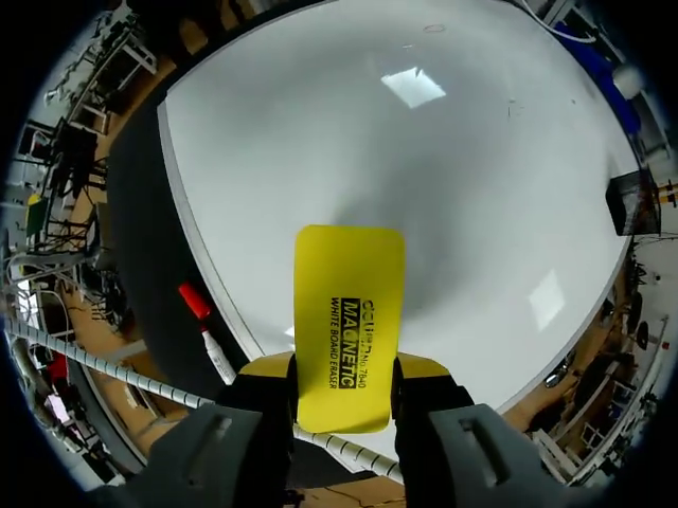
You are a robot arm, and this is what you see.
Prompt: camera to the eraser near (349,329) distance pls
Response: Approximately 0.087m

Prompt: Quick one: pixel (456,89) or pixel (304,285), which is farther out from the camera?
Response: Pixel (456,89)

Prompt: How far from the camera would you say pixel (410,113) is?
Response: Approximately 0.158m

Prompt: quick q: pixel (448,193) under 0.31m from the cam?
Response: Yes

Prompt: Has pixel (353,160) got more than 0.07m of space between it and the camera?
Response: Yes

Prompt: Say whether pixel (495,302) is located less than 0.1m from the camera that shot this.
Response: No

Prompt: Tell me the distance from the viewpoint to pixel (203,191).
Response: Approximately 0.174m

Prompt: Give me the direct distance from the eraser near (349,329) to pixel (203,191).
Response: Approximately 0.185m

